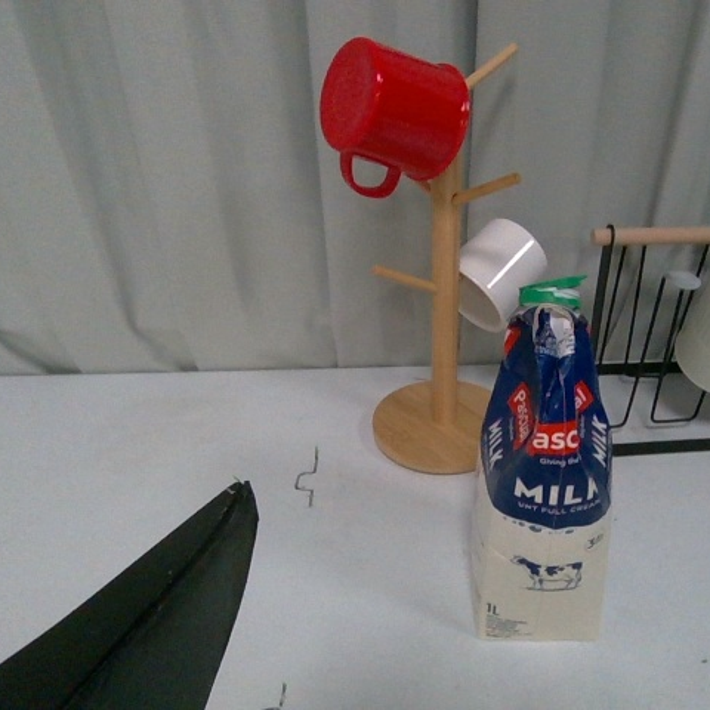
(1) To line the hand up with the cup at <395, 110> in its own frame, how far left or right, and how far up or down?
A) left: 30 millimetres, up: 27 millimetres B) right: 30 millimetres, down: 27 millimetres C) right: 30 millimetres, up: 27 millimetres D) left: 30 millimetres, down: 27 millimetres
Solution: A
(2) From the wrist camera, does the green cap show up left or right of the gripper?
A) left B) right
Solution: B
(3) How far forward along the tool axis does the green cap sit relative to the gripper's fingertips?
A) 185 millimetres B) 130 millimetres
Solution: A
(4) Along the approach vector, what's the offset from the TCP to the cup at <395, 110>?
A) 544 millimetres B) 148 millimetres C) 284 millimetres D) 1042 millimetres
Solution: C
